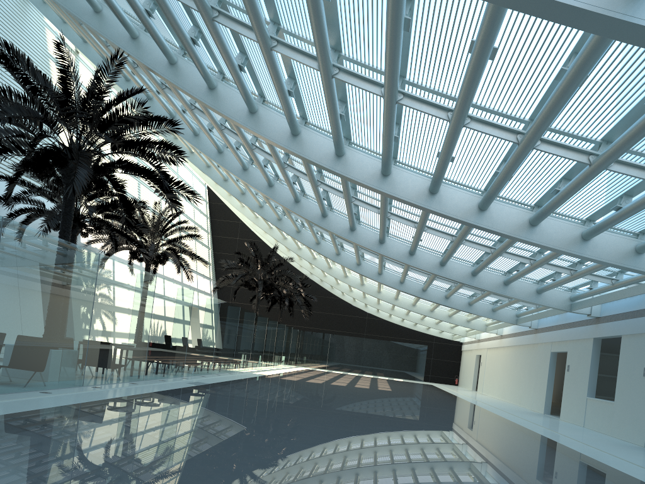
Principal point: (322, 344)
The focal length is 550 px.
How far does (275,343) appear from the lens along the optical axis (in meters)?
30.8

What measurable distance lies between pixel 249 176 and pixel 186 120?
237 cm

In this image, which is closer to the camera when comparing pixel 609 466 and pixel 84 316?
pixel 609 466

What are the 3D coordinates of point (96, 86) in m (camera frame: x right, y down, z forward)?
(-4.35, -4.96, 10.55)

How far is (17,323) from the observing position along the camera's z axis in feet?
28.3

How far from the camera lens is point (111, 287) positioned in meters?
11.5

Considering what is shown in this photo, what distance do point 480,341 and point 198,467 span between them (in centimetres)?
3005

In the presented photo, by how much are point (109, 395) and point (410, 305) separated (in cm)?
2018

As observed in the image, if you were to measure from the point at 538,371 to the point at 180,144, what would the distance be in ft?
57.1

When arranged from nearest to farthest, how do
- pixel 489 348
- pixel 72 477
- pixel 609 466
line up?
pixel 72 477 → pixel 609 466 → pixel 489 348

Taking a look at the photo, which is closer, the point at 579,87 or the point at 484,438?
the point at 579,87

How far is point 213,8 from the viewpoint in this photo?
25.2 feet

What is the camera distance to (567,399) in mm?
17609

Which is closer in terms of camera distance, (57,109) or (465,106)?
(465,106)

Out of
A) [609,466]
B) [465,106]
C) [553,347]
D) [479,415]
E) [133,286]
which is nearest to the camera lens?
[465,106]

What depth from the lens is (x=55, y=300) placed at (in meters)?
9.56

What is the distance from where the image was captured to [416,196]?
10273 mm

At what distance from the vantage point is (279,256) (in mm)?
41962

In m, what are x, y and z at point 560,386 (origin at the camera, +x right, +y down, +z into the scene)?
(13.49, 2.37, 31.15)

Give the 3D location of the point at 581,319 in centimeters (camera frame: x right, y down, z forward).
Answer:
(806, -76, 1708)

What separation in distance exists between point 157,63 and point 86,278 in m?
4.48

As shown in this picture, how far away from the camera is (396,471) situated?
6.50 metres

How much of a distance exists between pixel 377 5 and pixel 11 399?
7215 millimetres
